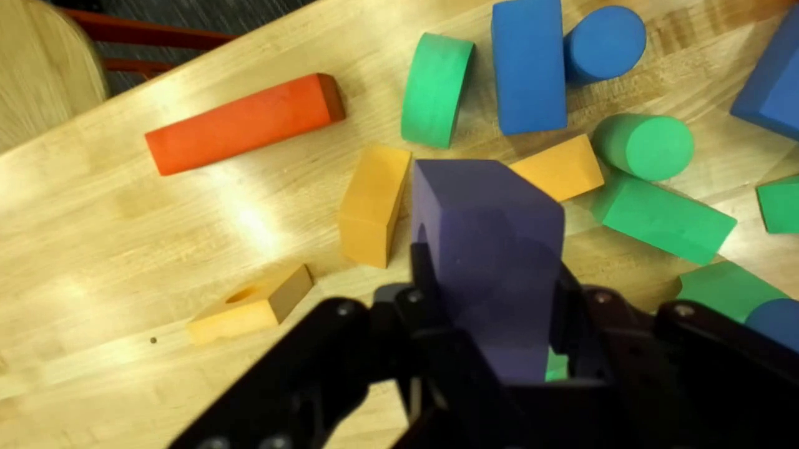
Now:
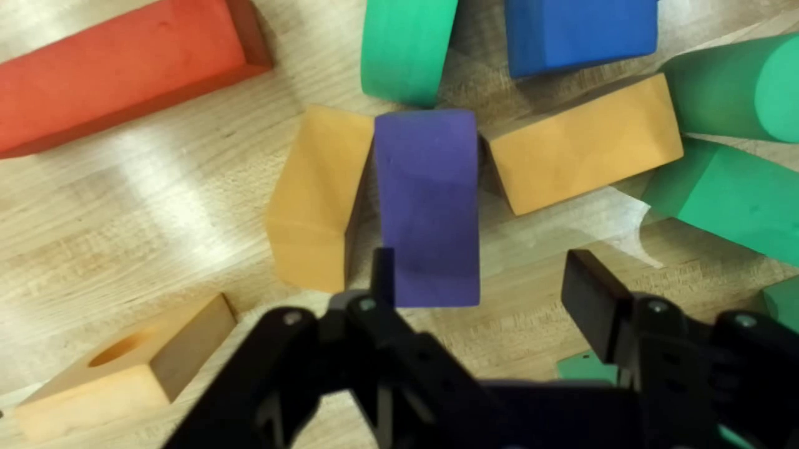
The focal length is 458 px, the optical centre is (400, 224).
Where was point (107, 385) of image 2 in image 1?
[245, 311]
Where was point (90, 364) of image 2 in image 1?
[226, 302]
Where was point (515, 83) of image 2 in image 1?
[502, 131]
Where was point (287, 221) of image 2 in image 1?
[351, 218]
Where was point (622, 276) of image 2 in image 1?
[577, 265]
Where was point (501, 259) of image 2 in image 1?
hidden
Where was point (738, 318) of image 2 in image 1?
on the gripper
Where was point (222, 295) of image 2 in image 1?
[305, 265]
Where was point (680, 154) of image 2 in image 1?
[601, 183]
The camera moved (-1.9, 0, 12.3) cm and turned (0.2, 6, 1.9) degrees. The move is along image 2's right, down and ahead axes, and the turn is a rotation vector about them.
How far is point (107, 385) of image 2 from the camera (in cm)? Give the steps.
Match in image 1: (245, 311)
Lens distortion: small
Without the rotation = (245, 311) rotated by (-0.2, -6, -1.9) degrees = (192, 323)
Disparity in x = 192 − 107 = 85 px
Pixels from centre = 192 − 400 = -208 px
Depth = (focal length × move right − pixels from centre × move ahead) / disparity = (458 × (-1.9) − (-208) × 12.3) / 85 = (-870.2 − (-2558.4)) / 85 = 1688.2 / 85 = 19.9 cm
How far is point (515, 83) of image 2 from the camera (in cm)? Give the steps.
Match in image 1: (502, 131)
Lens distortion: small
Without the rotation = (502, 131) rotated by (-0.2, -6, -1.9) degrees = (450, 132)
Disparity in x = 450 − 515 = -65 px
Pixels from centre = 450 − 400 = 50 px
Depth = (focal length × move right − pixels from centre × move ahead) / disparity = (458 × (-1.9) − 50 × 12.3) / (-65) = (-870.2 − 615) / (-65) = -1485.2 / (-65) = 22.8 cm
